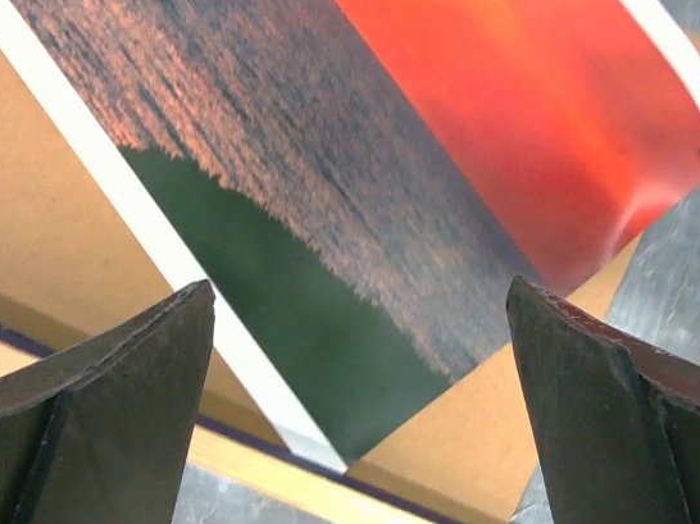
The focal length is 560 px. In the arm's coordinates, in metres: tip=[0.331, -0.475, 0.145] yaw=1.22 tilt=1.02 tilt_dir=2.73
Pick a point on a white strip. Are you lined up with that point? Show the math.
White strip: pixel (7, 27)
Where the gripper would land if lowered vertically: (339, 296)
Error right in the image ≈ -0.164 m
Error up in the image ≈ 0.132 m
Image right, in the arm's axes = (cos(yaw), sin(yaw)) = (cos(1.22), sin(1.22)) = (0.344, 0.939)
Image up, in the arm's axes = (-sin(yaw), cos(yaw)) = (-0.939, 0.344)
Move = error right × image right + error up × image up = -0.164 × (0.344, 0.939) + 0.132 × (-0.939, 0.344) = (-0.180, -0.109) m
Target = tip + move = (0.331, -0.475) + (-0.180, -0.109) = (0.151, -0.584) m
Distance to move = √((-0.180)² + (-0.109)²) = 0.210 m
Lined up (within 0.02 m)? 0.210 ≥ 0.02, so no
